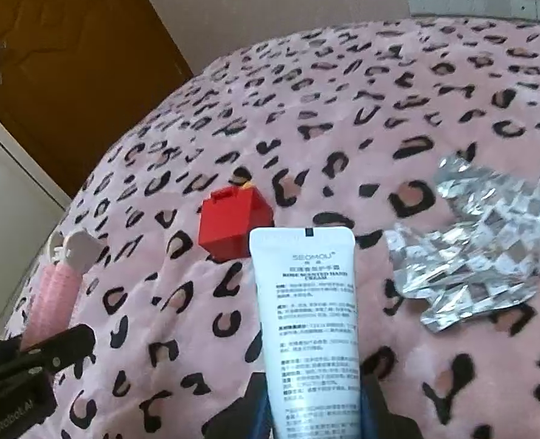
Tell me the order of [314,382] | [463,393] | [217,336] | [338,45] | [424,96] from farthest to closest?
1. [338,45]
2. [424,96]
3. [217,336]
4. [463,393]
5. [314,382]

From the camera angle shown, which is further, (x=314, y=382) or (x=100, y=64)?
(x=100, y=64)

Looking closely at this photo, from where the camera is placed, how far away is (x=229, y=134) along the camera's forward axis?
17.57 inches

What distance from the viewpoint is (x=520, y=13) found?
839 mm

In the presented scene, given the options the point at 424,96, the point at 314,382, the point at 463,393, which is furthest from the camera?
the point at 424,96

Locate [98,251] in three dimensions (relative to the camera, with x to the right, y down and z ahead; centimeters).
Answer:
(-10.5, 1.6, 21.2)

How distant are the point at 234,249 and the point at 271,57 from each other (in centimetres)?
45.7

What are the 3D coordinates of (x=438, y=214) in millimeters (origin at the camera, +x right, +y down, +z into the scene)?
(125, -7, 261)

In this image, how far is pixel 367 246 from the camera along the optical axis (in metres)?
0.270

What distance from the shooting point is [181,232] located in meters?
0.366

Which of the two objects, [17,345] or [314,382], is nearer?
[314,382]

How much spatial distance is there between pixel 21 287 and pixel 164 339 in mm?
947

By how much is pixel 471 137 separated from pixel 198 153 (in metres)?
0.302

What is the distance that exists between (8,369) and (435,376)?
8.75 inches

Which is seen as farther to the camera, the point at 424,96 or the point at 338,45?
the point at 338,45

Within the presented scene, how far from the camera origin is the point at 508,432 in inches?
5.67

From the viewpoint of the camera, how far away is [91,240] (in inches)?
8.15

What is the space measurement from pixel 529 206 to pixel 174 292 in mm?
293

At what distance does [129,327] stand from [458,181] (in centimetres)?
29.4

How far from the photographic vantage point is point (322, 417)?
0.090 meters

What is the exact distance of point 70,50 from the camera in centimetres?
132.0

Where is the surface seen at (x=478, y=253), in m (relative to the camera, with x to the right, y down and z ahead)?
(0.119, 0.016, 0.190)

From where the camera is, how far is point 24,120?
1231mm
